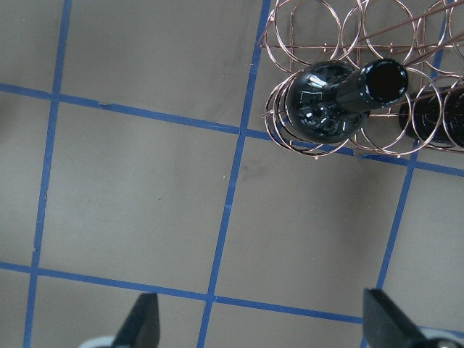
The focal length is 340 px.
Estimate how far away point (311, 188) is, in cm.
45.8
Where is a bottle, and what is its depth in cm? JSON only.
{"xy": [330, 99], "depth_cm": 25.6}
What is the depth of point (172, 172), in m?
0.447
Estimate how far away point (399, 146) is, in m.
0.454
